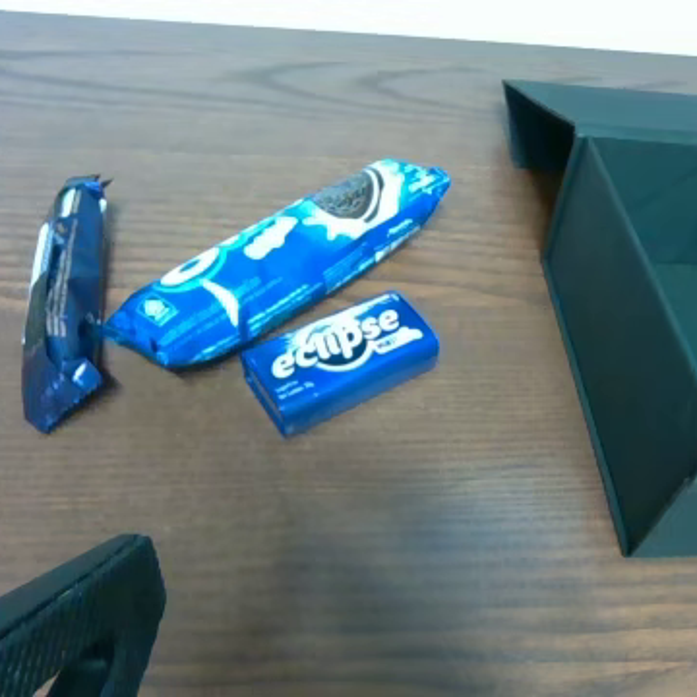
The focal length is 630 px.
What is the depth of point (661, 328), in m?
0.22
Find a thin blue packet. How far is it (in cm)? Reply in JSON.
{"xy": [281, 264], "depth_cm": 27.9}
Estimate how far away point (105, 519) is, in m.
0.23
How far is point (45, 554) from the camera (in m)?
0.22
